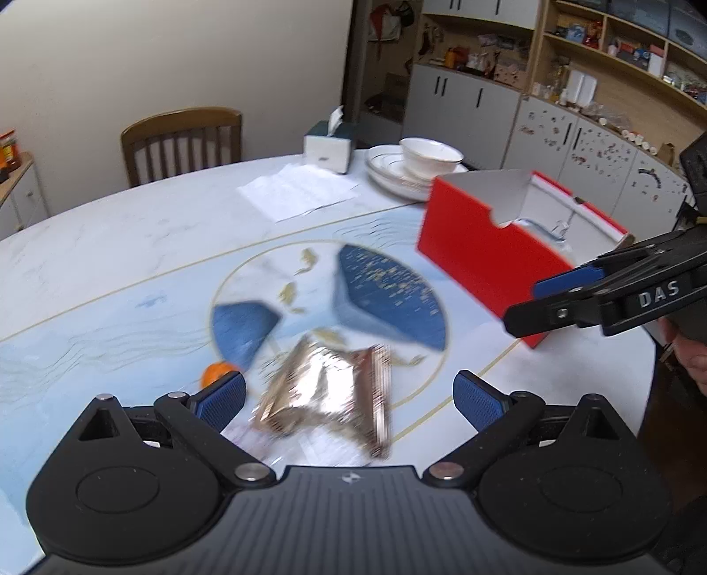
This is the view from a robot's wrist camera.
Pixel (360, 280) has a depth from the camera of 15.2 inches.
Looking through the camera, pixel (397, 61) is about 93.3 inches away.
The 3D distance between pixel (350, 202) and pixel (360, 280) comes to 7.9 inches.
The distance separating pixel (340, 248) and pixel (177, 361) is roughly 9.7 inches.
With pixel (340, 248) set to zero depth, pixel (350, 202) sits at 4.1 inches.
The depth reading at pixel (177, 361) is 10.7 inches.
